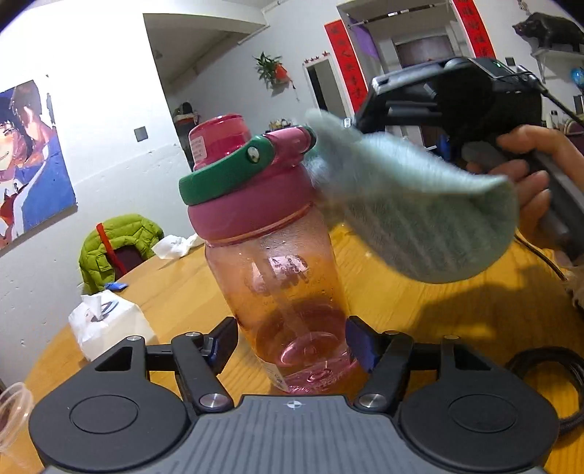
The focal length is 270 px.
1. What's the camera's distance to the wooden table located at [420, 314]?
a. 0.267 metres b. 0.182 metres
a.
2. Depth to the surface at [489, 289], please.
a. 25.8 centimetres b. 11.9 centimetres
a.
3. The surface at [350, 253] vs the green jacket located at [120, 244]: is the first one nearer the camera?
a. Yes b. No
a.
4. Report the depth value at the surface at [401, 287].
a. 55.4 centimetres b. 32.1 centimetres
b.
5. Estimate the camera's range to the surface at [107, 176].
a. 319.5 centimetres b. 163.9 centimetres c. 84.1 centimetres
b.
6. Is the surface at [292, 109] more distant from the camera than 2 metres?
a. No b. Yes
b.
